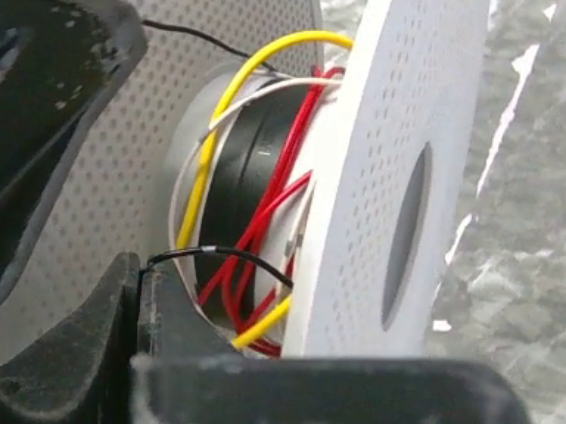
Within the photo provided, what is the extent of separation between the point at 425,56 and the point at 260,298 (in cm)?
7.2

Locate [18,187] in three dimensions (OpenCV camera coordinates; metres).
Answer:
(-0.047, -0.004, 0.108)

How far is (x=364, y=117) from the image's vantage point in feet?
0.339

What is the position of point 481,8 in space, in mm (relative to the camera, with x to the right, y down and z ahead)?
(49, -52, 170)

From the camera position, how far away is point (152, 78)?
0.515ft

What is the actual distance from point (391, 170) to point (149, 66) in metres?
0.066

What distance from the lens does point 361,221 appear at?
115 mm

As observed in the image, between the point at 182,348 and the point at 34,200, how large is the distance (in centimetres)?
3.9

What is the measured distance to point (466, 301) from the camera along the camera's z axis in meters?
0.361

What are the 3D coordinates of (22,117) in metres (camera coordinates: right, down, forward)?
(-0.046, -0.017, 0.108)

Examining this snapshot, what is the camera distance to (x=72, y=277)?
5.89 inches

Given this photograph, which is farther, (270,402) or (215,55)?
(215,55)

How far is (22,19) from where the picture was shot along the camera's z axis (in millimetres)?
104

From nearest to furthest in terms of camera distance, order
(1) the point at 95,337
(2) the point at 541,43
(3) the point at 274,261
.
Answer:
(1) the point at 95,337 < (3) the point at 274,261 < (2) the point at 541,43

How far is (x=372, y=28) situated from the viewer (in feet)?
0.337

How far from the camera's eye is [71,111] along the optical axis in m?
0.119

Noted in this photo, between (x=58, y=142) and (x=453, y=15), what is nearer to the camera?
(x=58, y=142)

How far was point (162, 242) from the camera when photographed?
7.03 inches

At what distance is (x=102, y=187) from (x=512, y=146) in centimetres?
29.0

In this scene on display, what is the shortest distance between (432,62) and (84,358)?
0.091m

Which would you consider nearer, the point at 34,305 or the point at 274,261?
the point at 34,305

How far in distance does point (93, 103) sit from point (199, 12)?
0.055 meters

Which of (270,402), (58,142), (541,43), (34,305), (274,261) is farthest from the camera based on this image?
(541,43)
